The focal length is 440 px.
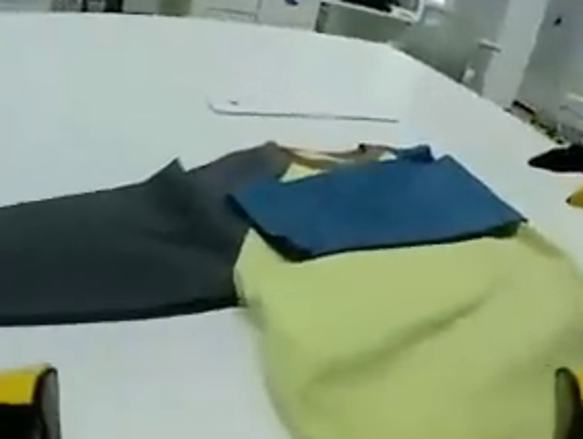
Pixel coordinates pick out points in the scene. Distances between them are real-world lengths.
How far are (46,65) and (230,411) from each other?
0.595m

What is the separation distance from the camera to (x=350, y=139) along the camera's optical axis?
52.8cm

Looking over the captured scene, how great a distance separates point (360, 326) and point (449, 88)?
2.764 ft

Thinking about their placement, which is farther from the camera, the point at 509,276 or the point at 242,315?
the point at 509,276

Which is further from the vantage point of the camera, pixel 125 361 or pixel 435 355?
pixel 435 355

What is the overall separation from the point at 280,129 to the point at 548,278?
0.343 metres

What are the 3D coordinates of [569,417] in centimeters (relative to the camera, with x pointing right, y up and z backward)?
(6.7, -5.0, -8.2)

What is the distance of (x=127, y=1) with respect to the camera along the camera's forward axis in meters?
3.964

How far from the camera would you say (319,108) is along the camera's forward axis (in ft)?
1.955

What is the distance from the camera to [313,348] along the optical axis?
242 millimetres

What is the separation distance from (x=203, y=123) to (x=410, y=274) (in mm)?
295

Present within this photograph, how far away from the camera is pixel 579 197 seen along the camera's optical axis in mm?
260

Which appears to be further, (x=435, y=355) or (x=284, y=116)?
(x=284, y=116)

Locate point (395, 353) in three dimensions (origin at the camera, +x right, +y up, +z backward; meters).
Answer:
(0.063, -0.082, -0.253)

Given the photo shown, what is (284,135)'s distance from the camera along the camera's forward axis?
49.8cm

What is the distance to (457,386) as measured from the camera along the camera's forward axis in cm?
24.3

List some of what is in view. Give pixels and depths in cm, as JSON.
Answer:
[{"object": "grey template", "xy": [15, 272], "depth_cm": 24.1}, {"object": "garment", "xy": [449, 344], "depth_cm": 27.0}]

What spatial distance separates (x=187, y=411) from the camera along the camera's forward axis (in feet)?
0.661
